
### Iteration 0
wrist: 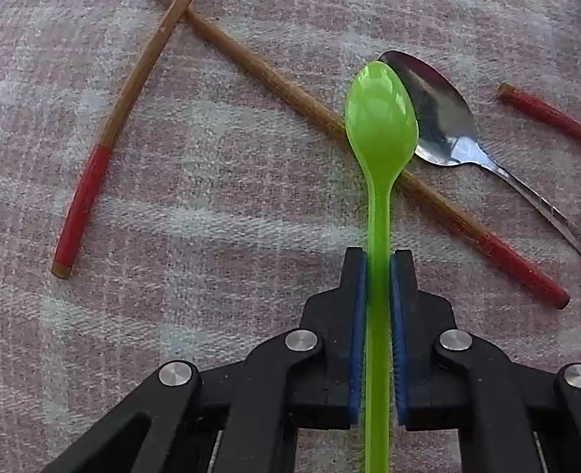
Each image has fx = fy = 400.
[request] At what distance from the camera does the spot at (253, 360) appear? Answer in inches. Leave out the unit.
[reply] 3.2
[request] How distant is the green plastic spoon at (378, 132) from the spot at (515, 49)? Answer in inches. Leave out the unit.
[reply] 3.8
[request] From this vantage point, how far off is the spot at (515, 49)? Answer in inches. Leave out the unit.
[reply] 5.9
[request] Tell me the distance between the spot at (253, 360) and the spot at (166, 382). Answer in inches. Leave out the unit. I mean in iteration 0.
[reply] 0.7
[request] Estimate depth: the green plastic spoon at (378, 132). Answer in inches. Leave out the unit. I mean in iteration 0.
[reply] 4.7

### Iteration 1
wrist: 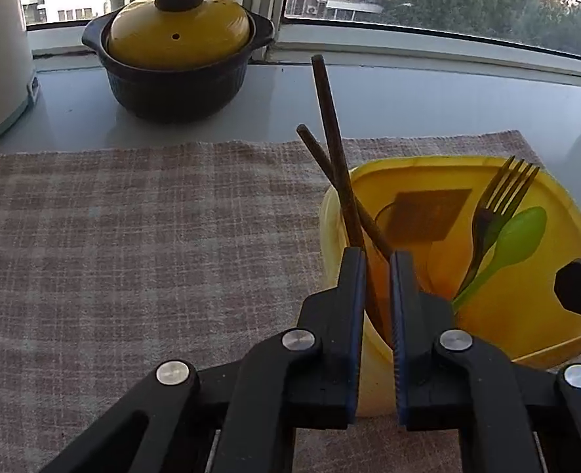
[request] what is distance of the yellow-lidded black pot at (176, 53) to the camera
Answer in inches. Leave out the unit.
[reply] 12.4
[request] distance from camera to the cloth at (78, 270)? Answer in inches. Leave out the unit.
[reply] 11.2
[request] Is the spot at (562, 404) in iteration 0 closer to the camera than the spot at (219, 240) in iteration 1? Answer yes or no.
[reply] Yes.
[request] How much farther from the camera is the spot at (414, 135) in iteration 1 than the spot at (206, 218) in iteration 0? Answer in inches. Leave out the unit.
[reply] 11.5
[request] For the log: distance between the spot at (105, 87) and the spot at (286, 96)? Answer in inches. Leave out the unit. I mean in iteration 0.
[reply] 2.9
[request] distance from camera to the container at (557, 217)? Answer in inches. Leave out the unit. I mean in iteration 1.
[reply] 7.8
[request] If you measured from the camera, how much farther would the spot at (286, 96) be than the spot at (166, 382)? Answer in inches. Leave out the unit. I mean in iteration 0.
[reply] 2.5
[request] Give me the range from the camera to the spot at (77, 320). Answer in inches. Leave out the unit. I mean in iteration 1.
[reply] 10.4
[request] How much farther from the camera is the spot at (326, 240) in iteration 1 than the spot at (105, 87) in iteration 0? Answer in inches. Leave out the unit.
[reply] 1.1
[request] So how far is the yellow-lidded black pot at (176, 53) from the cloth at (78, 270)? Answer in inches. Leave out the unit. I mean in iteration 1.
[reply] 7.7
